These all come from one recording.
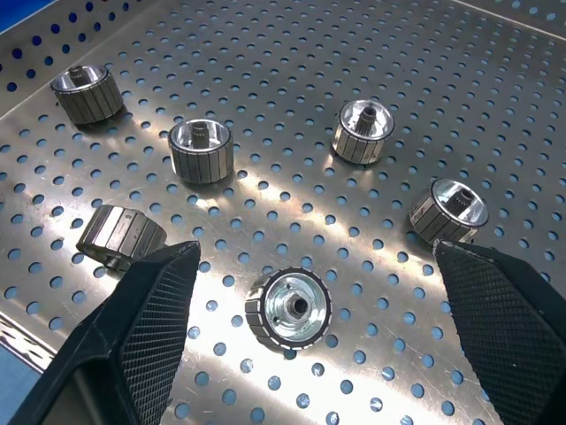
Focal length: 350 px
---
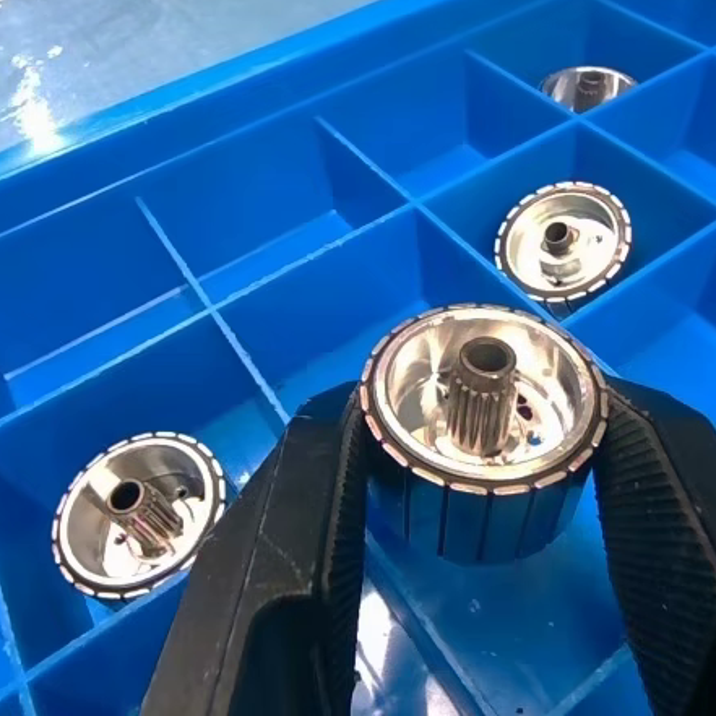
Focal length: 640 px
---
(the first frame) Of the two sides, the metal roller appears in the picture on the left.
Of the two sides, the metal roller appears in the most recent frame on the right.
